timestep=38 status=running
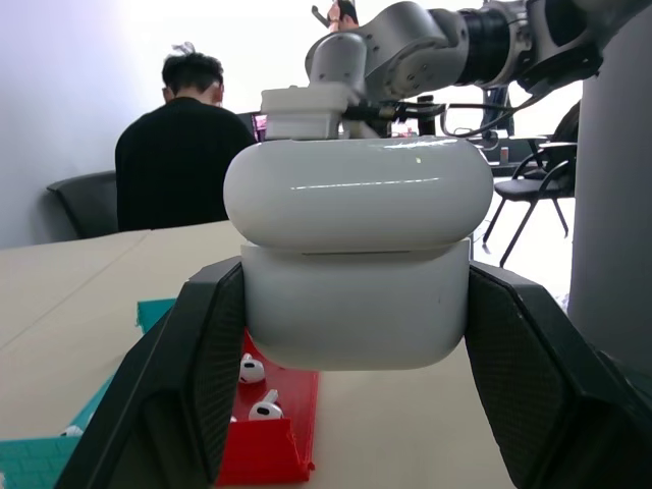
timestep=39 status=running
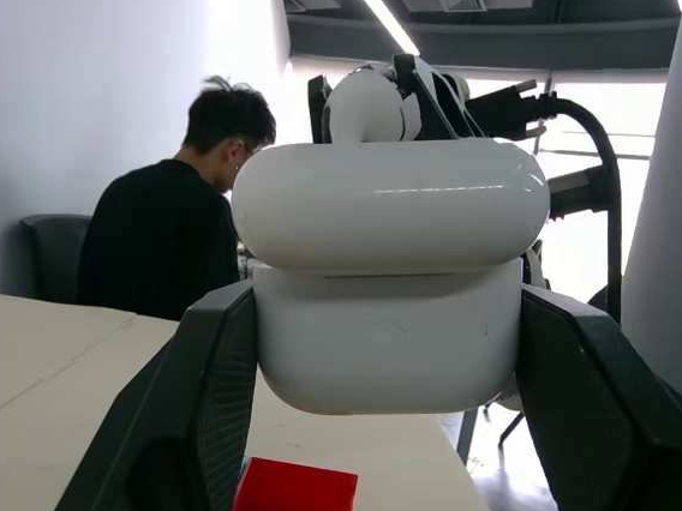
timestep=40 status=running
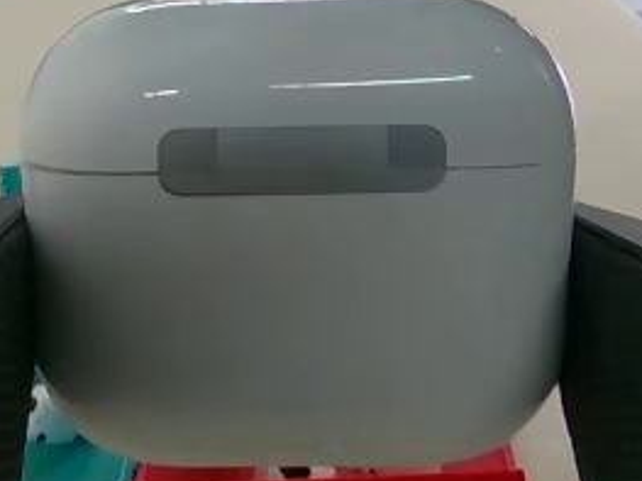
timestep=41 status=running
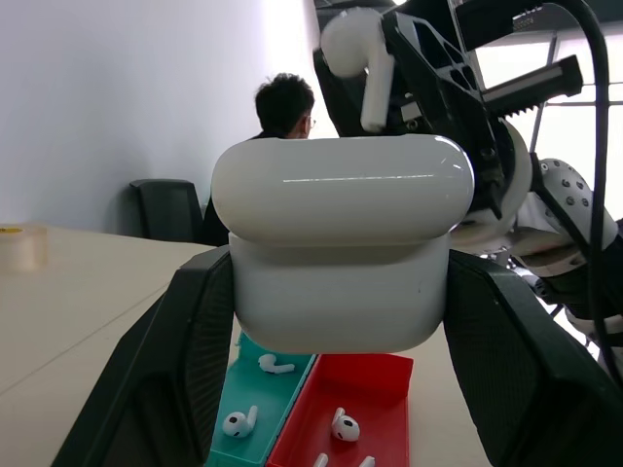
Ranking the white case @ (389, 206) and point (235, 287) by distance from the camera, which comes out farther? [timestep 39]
My answer is point (235, 287).
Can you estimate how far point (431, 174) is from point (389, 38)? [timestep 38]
The distance is about 25.7 cm.
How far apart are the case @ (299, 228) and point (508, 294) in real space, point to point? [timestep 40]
My estimate is 2.0 cm.
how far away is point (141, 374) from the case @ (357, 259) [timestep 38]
Close to 4.4 cm.
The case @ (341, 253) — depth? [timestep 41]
Looks like 8.4 cm.
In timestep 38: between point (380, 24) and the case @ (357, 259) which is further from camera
Point (380, 24) sits farther back.
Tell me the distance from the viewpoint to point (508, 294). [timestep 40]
Approximately 8.8 cm.
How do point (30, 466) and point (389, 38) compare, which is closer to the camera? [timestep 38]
Should be point (30, 466).
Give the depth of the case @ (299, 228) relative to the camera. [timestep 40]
That's 8.5 cm.
